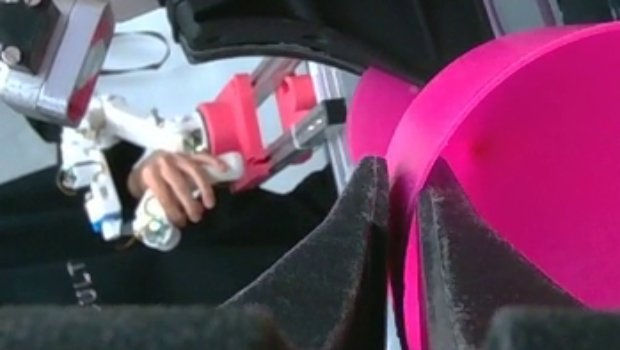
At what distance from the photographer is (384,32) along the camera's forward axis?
10.38 inches

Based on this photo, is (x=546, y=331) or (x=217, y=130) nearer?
(x=546, y=331)

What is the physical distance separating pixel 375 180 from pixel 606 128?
0.052 meters

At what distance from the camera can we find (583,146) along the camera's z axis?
0.483 feet

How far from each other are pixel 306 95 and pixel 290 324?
0.890m

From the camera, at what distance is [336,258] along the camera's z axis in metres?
0.094

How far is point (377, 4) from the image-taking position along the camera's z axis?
0.857 ft

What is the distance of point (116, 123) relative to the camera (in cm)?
122.2

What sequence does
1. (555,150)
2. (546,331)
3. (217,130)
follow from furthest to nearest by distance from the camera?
(217,130), (555,150), (546,331)

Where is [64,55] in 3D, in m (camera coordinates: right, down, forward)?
(-0.076, -0.038, 0.252)

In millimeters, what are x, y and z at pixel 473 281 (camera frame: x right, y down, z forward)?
(18, 12, 84)

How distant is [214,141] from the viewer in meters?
1.106

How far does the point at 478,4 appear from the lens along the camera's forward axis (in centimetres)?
27.2

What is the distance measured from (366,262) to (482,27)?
19.8 centimetres

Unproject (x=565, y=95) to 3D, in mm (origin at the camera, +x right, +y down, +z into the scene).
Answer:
(49, -15, 143)

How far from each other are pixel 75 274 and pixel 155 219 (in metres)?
0.128

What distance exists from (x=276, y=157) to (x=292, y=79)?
12.3cm

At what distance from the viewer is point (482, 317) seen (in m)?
0.074

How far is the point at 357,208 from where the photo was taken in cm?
11.2

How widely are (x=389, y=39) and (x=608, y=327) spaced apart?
0.780ft

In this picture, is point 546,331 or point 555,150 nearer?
point 546,331

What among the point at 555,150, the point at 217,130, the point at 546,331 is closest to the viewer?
the point at 546,331
